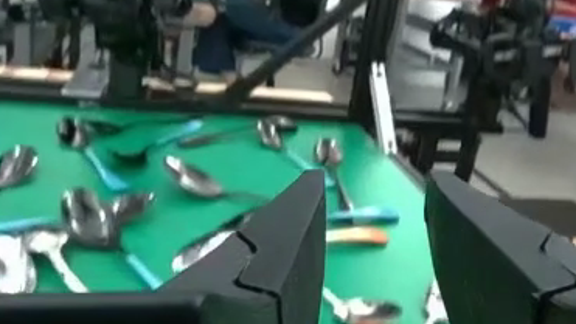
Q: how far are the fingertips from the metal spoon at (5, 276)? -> ~34.1 cm.
